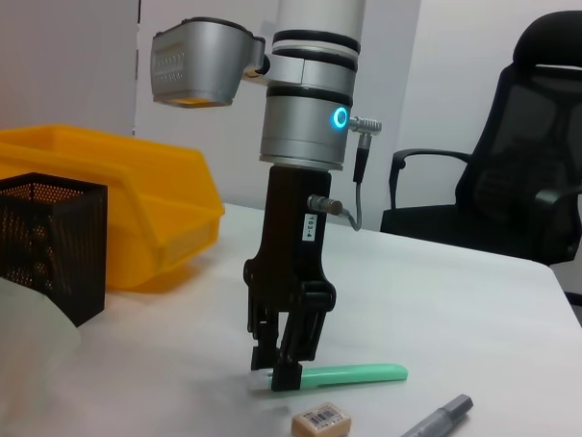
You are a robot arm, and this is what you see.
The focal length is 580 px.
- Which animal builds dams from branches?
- The beaver
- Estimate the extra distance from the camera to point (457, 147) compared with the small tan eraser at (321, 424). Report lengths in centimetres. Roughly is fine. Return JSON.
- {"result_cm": 204}
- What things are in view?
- A robot arm with a gripper, a yellow bin, a black mesh holder, a green pen-like object, a small tan block, a grey pen-like object, a white table and an office chair.
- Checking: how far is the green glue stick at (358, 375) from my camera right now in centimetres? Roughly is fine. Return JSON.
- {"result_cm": 43}
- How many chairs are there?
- There is one chair.
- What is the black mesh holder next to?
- The yellow bin
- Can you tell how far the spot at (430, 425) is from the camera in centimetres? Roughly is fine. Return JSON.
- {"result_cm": 37}
